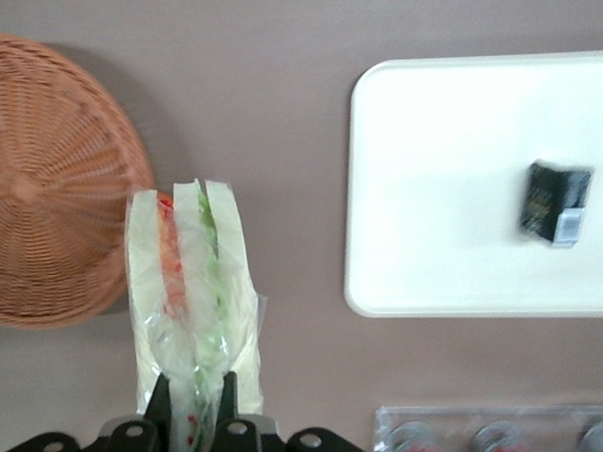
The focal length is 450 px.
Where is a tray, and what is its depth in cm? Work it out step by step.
Location: (483, 184)
Opposite edges: (483, 57), (483, 316)
Size in pixels = 316 − 57 = 259 px
Real size ≈ 27.4 cm
Depth = focal length × real size / size in pixels = 450 × 27.4 / 259 = 47.6 cm
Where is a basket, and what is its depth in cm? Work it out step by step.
Location: (6, 178)
Opposite edges: (16, 37), (16, 325)
Size in pixels = 325 − 37 = 288 px
Real size ≈ 28.7 cm
Depth = focal length × real size / size in pixels = 450 × 28.7 / 288 = 44.8 cm
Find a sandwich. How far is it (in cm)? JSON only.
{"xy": [192, 306], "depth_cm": 15.6}
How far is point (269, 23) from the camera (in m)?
0.426
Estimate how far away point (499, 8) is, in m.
0.409
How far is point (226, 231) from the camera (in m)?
0.177
